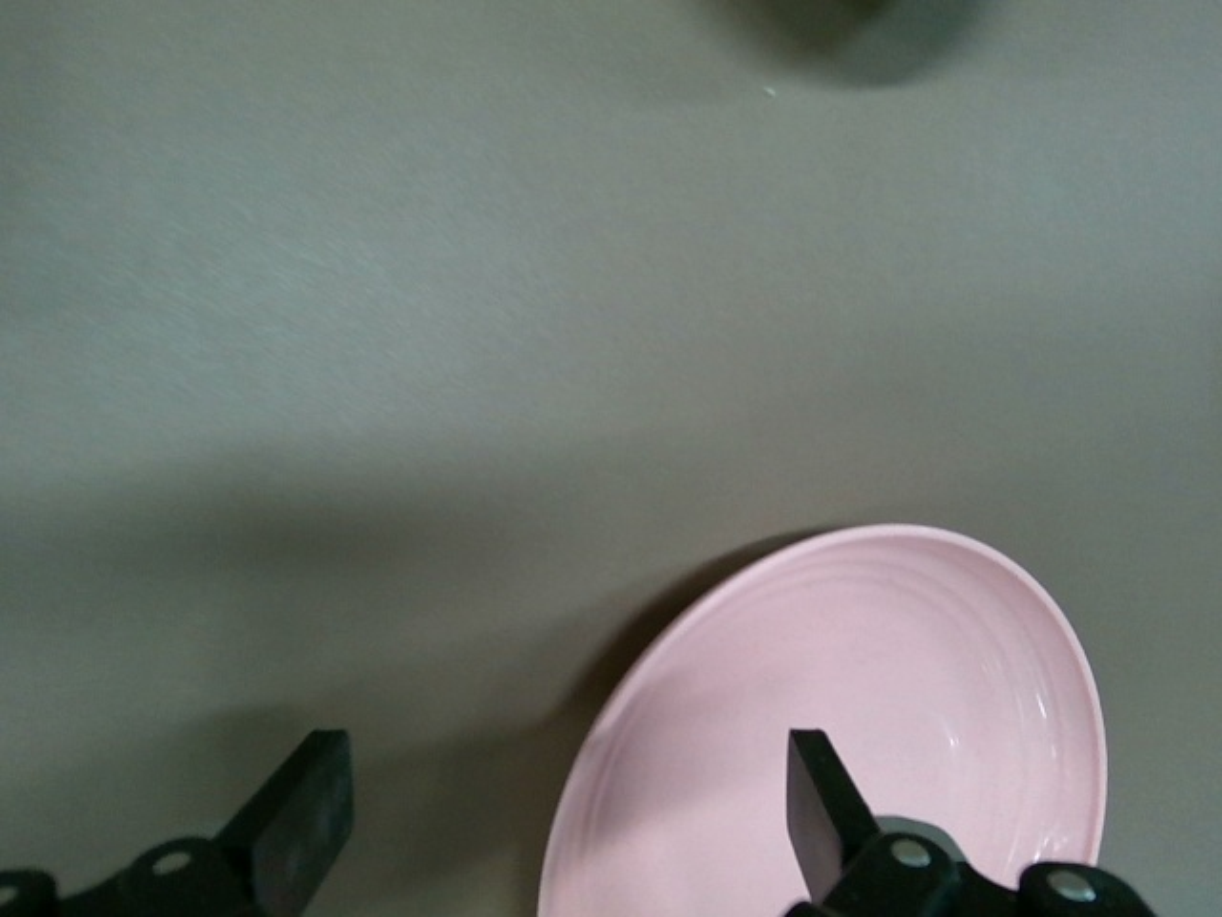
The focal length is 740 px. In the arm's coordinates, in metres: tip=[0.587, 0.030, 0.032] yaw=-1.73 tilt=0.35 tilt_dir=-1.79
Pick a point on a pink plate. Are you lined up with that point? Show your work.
Pink plate: at (905, 640)
Spot straight below the gripper: (530, 683)
Gap right in the picture ≈ 0.121 m
Gap up in the picture ≈ -0.003 m
Picture right, in the arm's axes = (cos(yaw), sin(yaw)) = (cos(-1.73), sin(-1.73)) = (-0.159, -0.987)
Picture up, in the arm's axes = (-sin(yaw), cos(yaw)) = (0.987, -0.159)
Move = gap right * picture right + gap up * picture up = 0.121 * (-0.159, -0.987) + (-0.003) * (0.987, -0.159) = (-0.022, -0.119) m
New position = tip + move = (0.587, 0.030) + (-0.022, -0.119) = (0.565, -0.089) m
Distance to move = sqrt((-0.022)^2 + (-0.119)^2) = 0.121 m
Lined up (within 0.02 m)? 0.121 >= 0.02, so no
